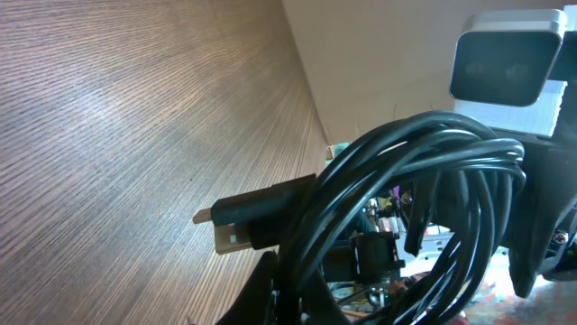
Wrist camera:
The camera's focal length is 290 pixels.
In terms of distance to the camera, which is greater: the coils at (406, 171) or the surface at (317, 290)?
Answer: The farther one is the coils at (406, 171).
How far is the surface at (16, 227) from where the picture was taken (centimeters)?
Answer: The depth is 14.9cm.
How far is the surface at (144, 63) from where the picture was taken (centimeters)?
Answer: Around 25.8cm.
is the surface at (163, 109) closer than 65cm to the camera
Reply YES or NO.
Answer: YES.
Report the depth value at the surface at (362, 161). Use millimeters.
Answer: The depth is 94mm.
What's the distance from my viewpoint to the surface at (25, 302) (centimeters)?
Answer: It's 14.7cm away.
